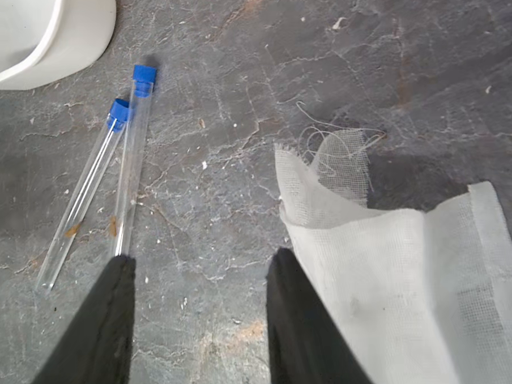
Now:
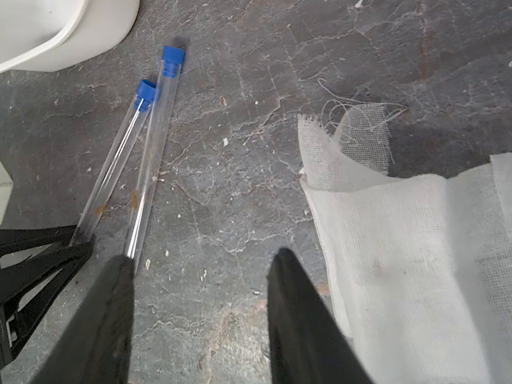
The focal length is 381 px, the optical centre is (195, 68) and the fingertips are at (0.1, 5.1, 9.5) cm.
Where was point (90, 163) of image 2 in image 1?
[67, 185]
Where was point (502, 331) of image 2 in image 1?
[481, 367]
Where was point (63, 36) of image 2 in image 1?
[35, 57]
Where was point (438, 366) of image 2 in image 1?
out of view
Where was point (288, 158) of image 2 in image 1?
[267, 183]
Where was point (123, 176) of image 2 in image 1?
[99, 199]
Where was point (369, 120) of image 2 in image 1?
[347, 147]
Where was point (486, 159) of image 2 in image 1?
[464, 188]
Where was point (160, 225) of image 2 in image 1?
[139, 251]
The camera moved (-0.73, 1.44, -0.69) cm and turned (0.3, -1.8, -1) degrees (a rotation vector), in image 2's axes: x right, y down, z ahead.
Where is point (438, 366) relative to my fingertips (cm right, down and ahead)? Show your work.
Same point in image 1: out of view, so can't triangulate
Estimated depth: about 16.7 cm
Right of the camera: about 10.7 cm
Down from the camera: about 12.2 cm
Offset = (right, down, depth) - fingertips = (10.7, 12.2, 16.7) - (0.1, 5.1, 9.5) = (10.6, 7.1, 7.2) cm
Between the fingers? no
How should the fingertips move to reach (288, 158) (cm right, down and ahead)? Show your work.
Same point in image 1: (267, 183)
Lens distortion: small
Corrected for the turn = (267, 183) rotated by (-0.3, 1.8, 1) degrees = (278, 187)
Shift in y = 187 - 158 = 29 px
Pixels from centre = 187 - 68 = 119 px
Depth = (focal length * move down - pixels from centre * move ahead) / shift = (381 * 1.44 - 119 * (-0.69)) / 29 = (548.64 - (-82.11)) / 29 = 630.75 / 29 = 21.8 cm
Right of the camera: about 5.3 cm
Down from the camera: about 4.8 cm
Offset = (right, down, depth) - fingertips = (5.3, 4.8, 21.8) - (0.1, 5.1, 9.5) = (5.2, -0.3, 12.3) cm
Between the fingers? no
